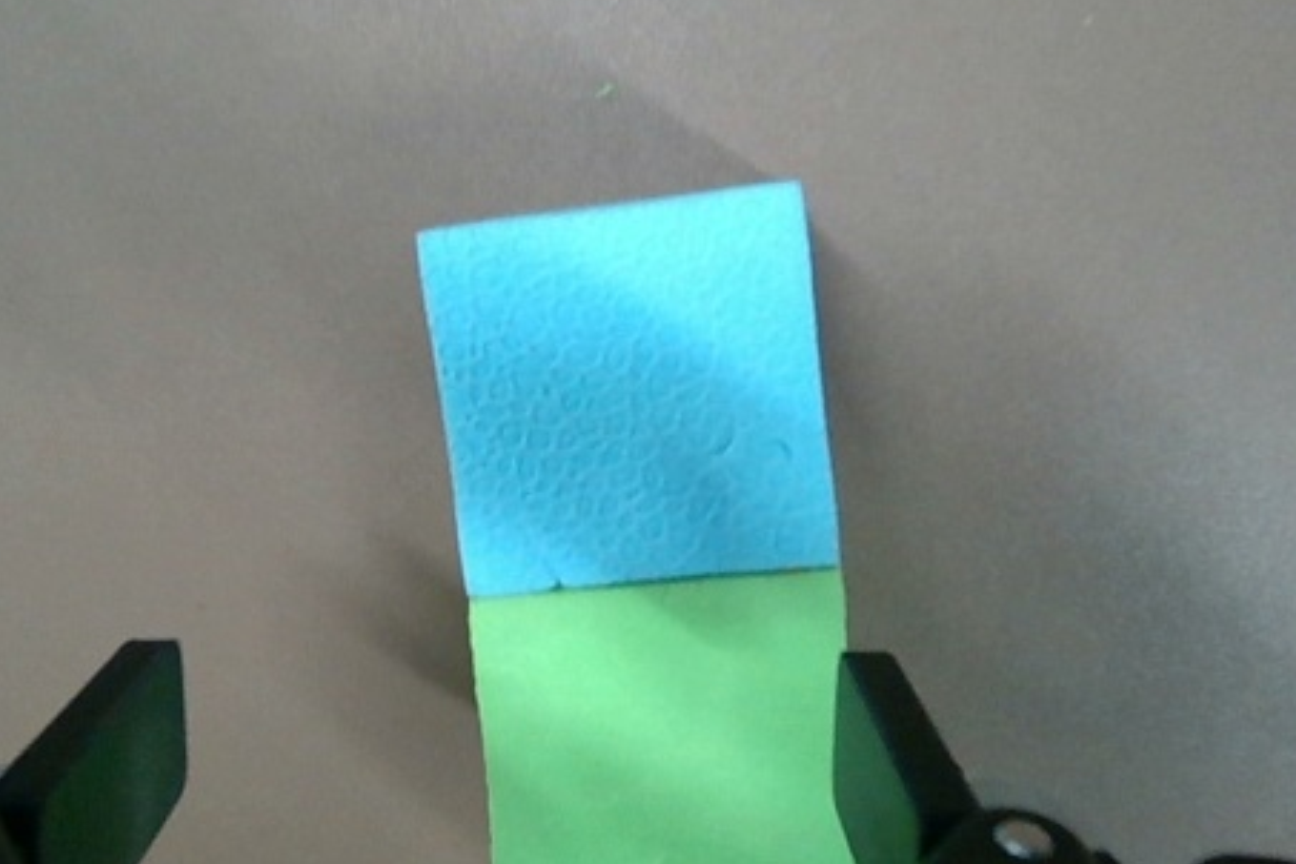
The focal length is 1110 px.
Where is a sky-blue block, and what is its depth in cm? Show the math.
Position in the image: (625, 353)
Edges: (445, 414), (820, 372)
Span in the image = sqrt((820 - 445)**2 + (414 - 372)**2) = 377 px
Physical span ~ 5.8 cm
Depth = focal length * physical span / span in the image = 1110 * 5.8 / 377 = 17.1 cm
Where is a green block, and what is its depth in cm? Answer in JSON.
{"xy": [659, 716], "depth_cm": 17.7}
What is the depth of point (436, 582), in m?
0.242
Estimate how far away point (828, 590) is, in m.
0.172
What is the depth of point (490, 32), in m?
0.229
